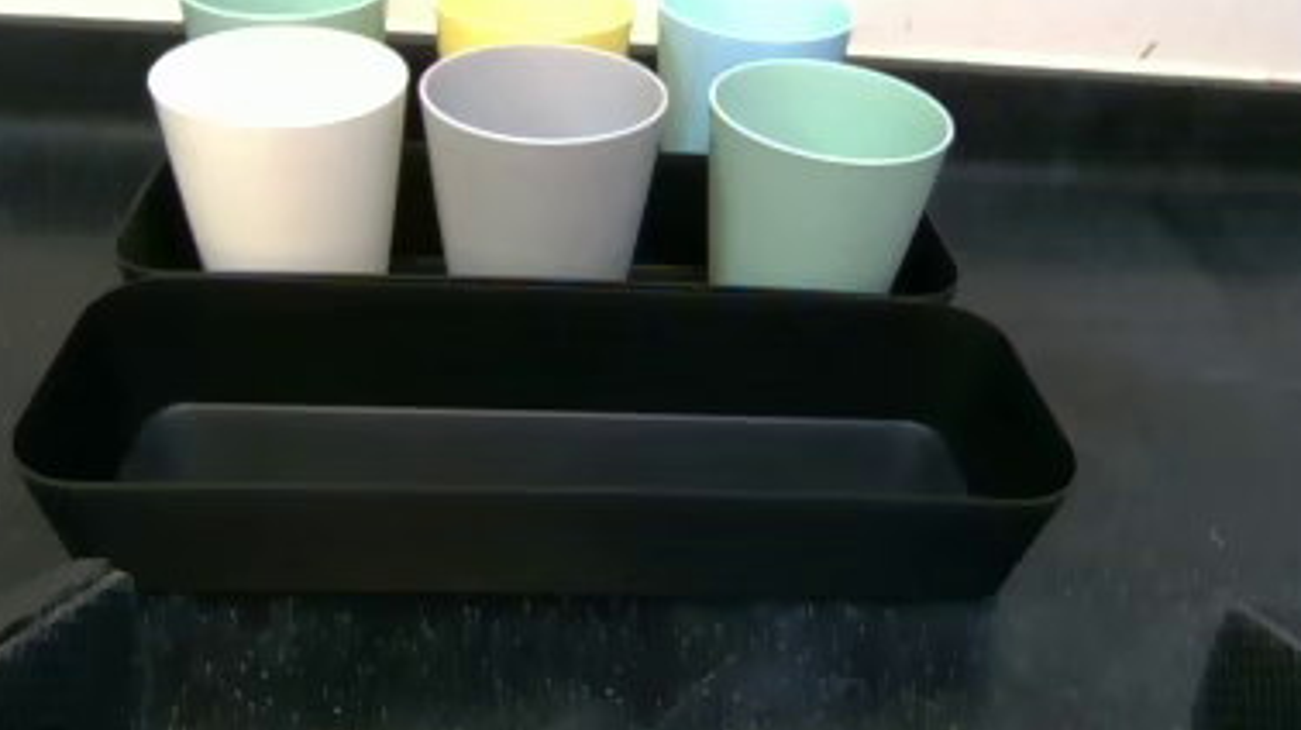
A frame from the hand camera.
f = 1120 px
Please identify which of the white cup near <297, 173> and the yellow cup near <593, 15> is nearest the camera. the white cup
how far away is the black tray near <297, 432> from the camera in this shot approximately 33.9 centimeters
how long the black tray near <297, 432> in real life approximately 27.0 centimeters
The white cup near <297, 173> to the black tray near <297, 432>, how far? approximately 7.8 centimeters
